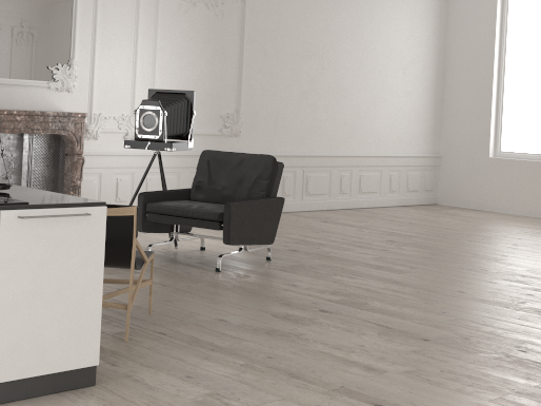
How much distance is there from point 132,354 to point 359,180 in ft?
29.5

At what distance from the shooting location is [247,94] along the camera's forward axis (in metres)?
12.0

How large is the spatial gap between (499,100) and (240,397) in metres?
11.0

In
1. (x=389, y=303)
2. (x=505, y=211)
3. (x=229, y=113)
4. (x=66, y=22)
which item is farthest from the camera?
(x=505, y=211)

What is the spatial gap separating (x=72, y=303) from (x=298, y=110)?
861 centimetres

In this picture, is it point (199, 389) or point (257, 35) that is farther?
point (257, 35)

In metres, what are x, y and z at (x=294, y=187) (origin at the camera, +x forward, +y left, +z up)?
(12.79, -0.32, 0.22)

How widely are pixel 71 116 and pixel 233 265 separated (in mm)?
2592

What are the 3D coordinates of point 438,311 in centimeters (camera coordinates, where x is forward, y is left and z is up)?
(683, -119, -76)

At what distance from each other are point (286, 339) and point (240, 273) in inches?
84.8

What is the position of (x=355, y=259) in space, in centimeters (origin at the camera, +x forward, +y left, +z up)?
(897, -79, -53)

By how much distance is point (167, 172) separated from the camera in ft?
36.6

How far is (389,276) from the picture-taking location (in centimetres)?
816

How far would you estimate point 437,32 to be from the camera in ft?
48.7

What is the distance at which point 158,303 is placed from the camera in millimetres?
6484

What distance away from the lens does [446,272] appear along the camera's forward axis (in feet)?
28.1

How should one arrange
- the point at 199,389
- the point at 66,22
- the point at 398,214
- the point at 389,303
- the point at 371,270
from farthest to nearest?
the point at 398,214 → the point at 66,22 → the point at 371,270 → the point at 389,303 → the point at 199,389

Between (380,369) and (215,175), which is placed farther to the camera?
(215,175)

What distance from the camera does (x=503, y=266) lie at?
915 cm

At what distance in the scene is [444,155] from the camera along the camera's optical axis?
15157 mm

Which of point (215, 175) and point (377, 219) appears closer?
point (215, 175)

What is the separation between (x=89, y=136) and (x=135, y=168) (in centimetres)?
77

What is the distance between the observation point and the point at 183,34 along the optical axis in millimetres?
11086
